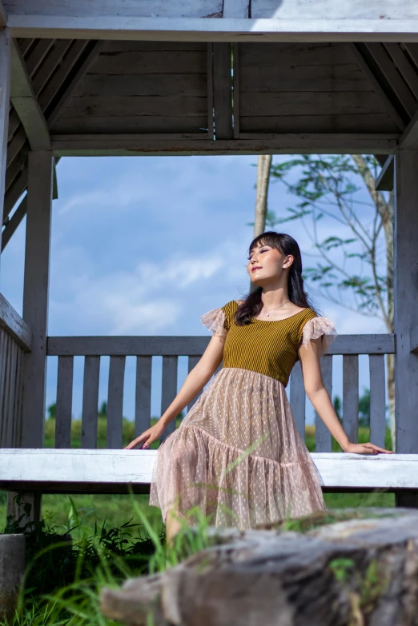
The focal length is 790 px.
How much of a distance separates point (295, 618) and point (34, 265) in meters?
4.47

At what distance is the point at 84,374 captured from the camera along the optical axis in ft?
17.8

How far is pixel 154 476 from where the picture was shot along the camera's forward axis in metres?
3.14

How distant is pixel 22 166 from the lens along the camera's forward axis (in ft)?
18.4

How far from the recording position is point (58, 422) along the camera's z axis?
537 centimetres

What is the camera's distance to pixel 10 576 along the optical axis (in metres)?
3.04

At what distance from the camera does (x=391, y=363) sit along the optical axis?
13297mm

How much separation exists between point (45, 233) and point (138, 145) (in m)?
0.90

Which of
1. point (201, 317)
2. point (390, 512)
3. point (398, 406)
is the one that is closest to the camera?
point (390, 512)

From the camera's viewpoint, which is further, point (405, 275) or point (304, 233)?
point (304, 233)

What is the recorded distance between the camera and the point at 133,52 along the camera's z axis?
5.39 m

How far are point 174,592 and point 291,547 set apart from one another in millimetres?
223

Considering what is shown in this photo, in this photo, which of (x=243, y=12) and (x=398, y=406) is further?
(x=398, y=406)

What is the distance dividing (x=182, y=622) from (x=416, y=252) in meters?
4.45

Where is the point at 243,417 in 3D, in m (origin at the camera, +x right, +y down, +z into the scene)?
(0.14, 0.44, 3.29)

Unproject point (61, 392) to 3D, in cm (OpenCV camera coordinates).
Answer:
(-101, 54, 538)

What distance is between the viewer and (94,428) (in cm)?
544

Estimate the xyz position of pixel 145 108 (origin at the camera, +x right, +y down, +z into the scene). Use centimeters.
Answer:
(-44, -142, 547)

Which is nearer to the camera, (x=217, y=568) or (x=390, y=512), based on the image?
(x=217, y=568)

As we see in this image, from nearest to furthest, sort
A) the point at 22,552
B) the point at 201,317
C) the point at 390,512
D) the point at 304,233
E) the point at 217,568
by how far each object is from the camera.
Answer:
the point at 217,568
the point at 390,512
the point at 22,552
the point at 201,317
the point at 304,233

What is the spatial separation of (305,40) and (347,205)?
1051cm

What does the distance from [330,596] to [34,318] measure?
4.31m

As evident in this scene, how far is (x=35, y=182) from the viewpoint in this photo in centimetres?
550
